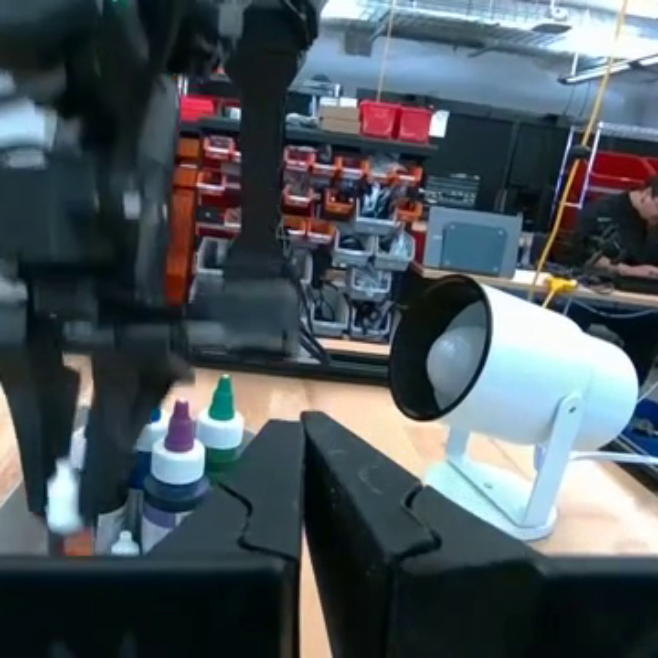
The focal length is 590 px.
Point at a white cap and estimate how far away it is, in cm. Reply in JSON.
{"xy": [63, 518], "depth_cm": 23.9}
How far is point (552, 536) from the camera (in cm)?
44.6
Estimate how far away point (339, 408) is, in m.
0.641
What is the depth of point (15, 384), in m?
0.240
